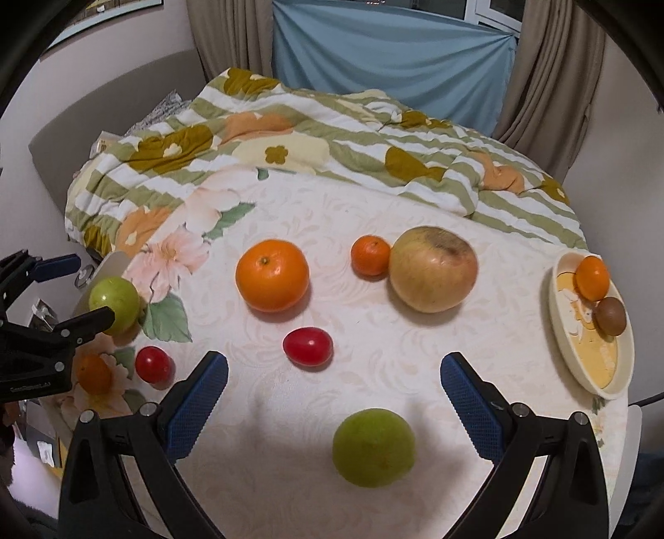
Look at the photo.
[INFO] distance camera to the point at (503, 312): 21 cm
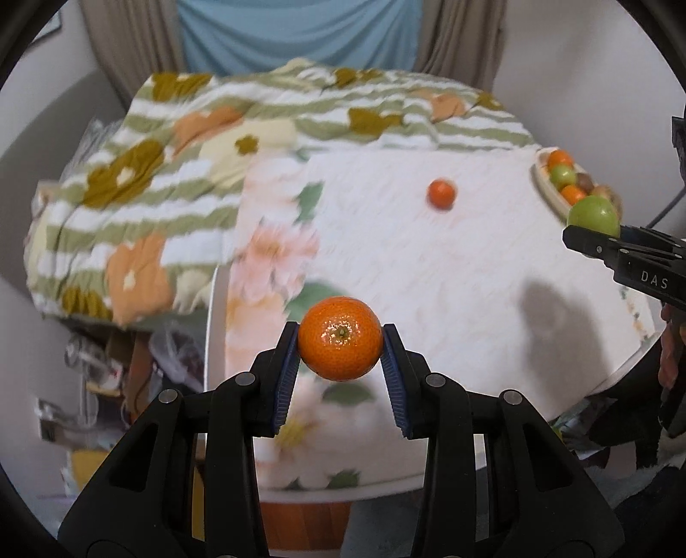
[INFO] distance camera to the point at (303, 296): 24 cm
